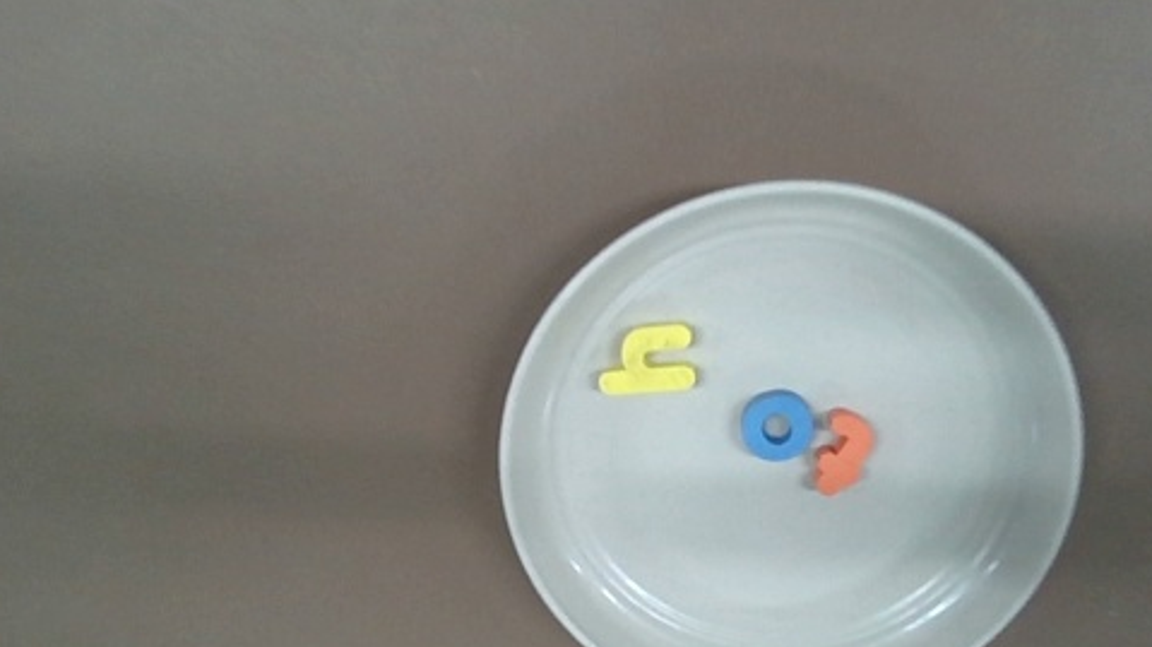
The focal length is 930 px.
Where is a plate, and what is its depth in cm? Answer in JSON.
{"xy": [737, 588], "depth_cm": 35.4}
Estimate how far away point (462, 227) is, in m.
0.318
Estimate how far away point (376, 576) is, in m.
0.363
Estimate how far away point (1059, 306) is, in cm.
32.2
